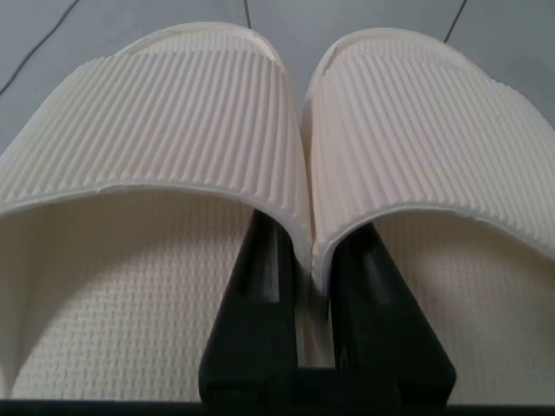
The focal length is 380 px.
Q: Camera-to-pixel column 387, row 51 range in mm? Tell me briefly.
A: The camera is 161 millimeters from pixel column 387, row 51.
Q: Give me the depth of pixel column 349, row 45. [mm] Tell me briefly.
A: About 167 millimeters from the camera.
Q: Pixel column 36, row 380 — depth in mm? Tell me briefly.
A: Pixel column 36, row 380 sits about 112 millimeters away.
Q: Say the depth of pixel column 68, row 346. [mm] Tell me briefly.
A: Roughly 113 millimeters.
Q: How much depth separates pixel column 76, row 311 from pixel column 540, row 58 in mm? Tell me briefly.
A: Roughly 233 millimeters.
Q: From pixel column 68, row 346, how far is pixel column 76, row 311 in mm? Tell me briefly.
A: They're about 10 millimeters apart.
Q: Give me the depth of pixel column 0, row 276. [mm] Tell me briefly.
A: Close to 119 millimeters.
